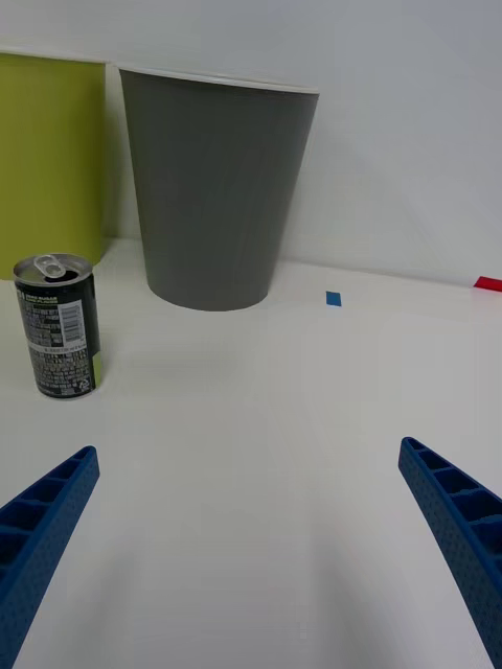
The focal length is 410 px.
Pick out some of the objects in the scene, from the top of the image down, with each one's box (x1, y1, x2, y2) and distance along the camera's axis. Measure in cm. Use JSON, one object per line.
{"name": "yellow-green trash bin", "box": [0, 53, 105, 278], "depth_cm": 39.1}
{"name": "gray trash bin", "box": [120, 69, 318, 310], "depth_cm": 36.9}
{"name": "black soda can", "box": [14, 254, 101, 398], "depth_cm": 27.4}
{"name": "blue tape piece", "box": [326, 292, 342, 307], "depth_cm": 53.1}

